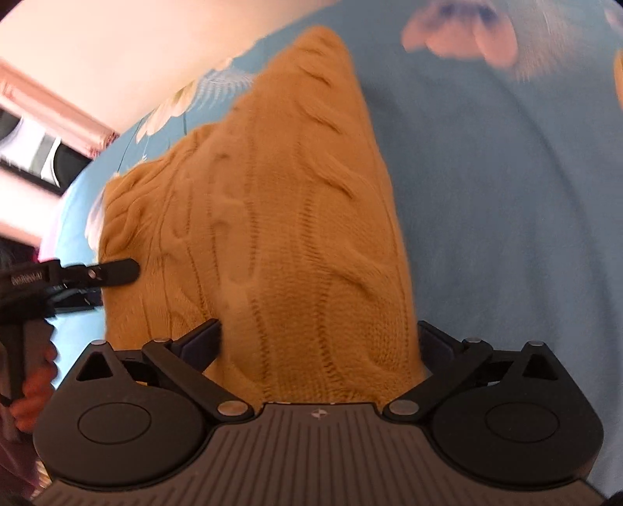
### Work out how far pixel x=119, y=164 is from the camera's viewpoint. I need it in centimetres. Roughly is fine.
47

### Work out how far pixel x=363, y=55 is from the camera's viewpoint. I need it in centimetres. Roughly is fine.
25

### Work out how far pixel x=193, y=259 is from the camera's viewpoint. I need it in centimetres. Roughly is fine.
18

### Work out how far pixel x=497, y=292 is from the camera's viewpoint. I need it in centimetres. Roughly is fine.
15

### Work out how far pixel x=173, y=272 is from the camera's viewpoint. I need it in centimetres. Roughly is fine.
19

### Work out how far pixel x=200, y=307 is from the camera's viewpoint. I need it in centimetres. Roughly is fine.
17

